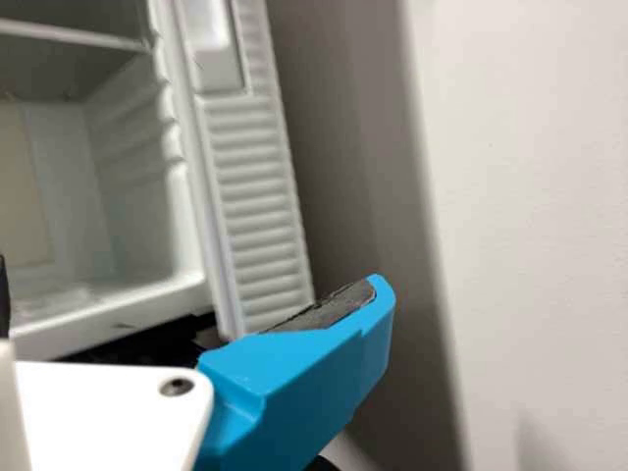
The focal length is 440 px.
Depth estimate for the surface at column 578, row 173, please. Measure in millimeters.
186
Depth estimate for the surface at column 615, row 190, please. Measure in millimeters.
176
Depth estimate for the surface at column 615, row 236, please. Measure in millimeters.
179
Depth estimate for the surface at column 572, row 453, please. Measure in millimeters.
211
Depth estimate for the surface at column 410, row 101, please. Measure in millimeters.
251
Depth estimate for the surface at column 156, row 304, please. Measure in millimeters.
456
